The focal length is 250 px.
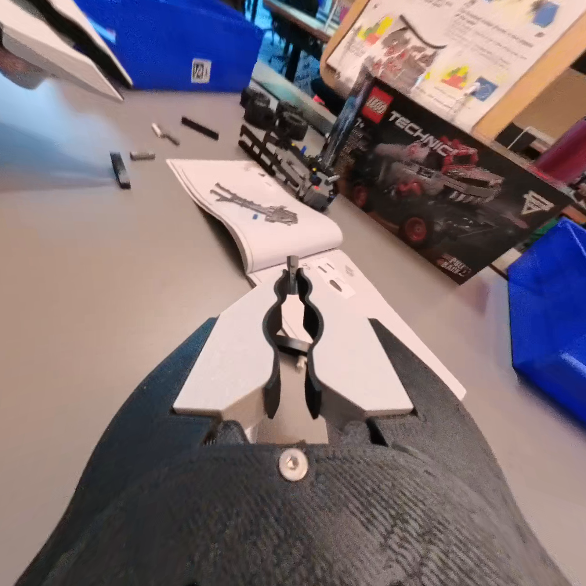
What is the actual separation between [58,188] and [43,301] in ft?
0.388

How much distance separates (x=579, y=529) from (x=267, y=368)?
11.64 inches

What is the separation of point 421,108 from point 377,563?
1.262 feet

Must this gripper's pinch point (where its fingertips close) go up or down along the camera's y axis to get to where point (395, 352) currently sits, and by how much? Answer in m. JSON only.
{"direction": "down", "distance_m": 0.034}

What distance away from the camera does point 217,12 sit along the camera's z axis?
482mm

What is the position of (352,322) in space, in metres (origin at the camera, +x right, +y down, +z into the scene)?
(0.022, 0.011, 0.092)

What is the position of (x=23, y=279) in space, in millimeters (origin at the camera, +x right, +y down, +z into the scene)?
(-173, -9, 158)

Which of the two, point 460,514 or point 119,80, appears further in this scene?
point 119,80

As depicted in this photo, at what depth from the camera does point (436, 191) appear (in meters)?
0.316

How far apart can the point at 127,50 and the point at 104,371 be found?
1.363 ft

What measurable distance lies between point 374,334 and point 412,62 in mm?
511

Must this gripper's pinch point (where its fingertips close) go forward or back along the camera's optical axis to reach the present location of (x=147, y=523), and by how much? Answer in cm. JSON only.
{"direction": "back", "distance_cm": 11.1}

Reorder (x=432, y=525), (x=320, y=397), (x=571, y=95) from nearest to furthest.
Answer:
(x=432, y=525) → (x=320, y=397) → (x=571, y=95)

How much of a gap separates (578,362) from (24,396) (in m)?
0.421

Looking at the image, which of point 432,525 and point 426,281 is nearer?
point 432,525

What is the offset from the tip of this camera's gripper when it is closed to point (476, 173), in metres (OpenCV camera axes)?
(0.213, -0.124, 0.132)

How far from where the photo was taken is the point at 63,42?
0.169 m

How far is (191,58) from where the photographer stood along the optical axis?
1.279 feet

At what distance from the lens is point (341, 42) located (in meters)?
0.436

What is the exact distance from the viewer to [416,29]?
384 millimetres

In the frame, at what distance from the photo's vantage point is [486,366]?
26.3cm

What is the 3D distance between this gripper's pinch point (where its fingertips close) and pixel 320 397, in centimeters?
9.4

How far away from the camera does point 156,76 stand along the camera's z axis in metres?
0.369

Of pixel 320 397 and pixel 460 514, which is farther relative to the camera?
pixel 320 397

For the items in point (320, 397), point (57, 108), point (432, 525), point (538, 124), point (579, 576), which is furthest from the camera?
point (538, 124)

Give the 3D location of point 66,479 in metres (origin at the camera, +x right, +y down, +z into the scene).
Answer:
(-0.105, 0.086, 0.114)

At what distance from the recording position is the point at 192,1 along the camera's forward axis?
0.497m
